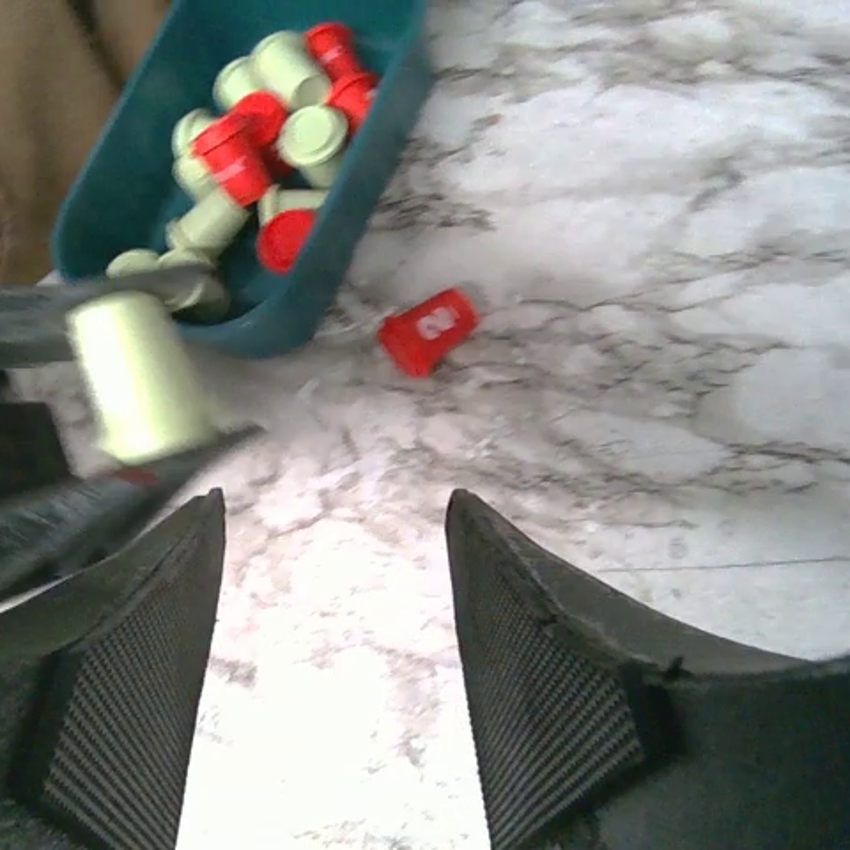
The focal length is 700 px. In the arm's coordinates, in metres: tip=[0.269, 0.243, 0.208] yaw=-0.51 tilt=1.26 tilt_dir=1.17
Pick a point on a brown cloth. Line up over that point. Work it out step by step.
Brown cloth: at (0, 89)
Spot straight below the gripper: (478, 609)
Offset right in the image: about -0.239 m
Offset up in the image: about 0.296 m
Image right, in the arm's axes = (cos(yaw), sin(yaw)) = (cos(-0.51), sin(-0.51)) = (0.873, -0.488)
Image up, in the arm's axes = (-sin(yaw), cos(yaw)) = (0.488, 0.873)
Move = offset right * image right + offset up * image up = -0.239 * (0.873, -0.488) + 0.296 * (0.488, 0.873) = (-0.064, 0.375) m
New position = tip + move = (0.269, 0.243) + (-0.064, 0.375) = (0.205, 0.618) m
Distance to move = sqrt((-0.064)^2 + 0.375^2) = 0.380 m
Lined up already (within 0.02 m)? 0.380 >= 0.02, so no
